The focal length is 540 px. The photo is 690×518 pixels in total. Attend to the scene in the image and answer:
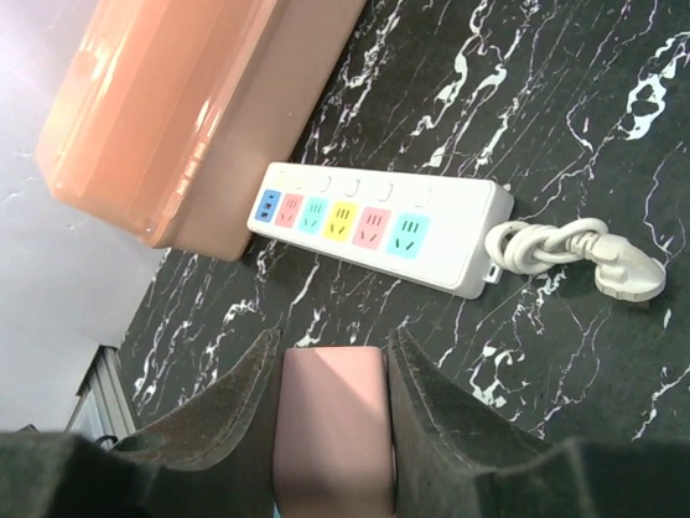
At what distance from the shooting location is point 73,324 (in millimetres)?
819

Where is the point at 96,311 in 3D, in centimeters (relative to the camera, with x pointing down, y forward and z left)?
(8.2, 82.8, 38.6)

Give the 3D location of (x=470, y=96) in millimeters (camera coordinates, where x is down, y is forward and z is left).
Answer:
(-134, 443, -103)

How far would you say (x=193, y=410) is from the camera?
0.088m

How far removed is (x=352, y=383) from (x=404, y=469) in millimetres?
43

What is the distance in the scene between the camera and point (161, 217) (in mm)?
541

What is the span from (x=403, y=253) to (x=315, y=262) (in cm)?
14.4

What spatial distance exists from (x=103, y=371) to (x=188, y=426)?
33.72 inches

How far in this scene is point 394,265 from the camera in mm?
401

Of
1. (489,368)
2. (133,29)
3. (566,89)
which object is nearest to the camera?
(489,368)

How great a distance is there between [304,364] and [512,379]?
23.8cm

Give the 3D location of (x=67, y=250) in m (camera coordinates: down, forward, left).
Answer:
(-0.011, 0.770, 0.399)

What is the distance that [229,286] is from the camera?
629mm

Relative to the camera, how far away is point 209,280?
67.2cm

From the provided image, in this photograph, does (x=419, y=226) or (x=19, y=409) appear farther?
(x=19, y=409)

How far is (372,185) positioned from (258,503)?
38.3 cm

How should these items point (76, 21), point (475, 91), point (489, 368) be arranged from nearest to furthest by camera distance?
point (489, 368) < point (475, 91) < point (76, 21)

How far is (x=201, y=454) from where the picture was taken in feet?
0.221

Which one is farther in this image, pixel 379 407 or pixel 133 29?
pixel 133 29

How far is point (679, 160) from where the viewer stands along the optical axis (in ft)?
0.996

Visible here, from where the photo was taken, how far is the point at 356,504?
11.7 centimetres

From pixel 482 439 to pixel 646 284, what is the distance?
0.777 feet

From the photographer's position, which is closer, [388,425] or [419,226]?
[388,425]
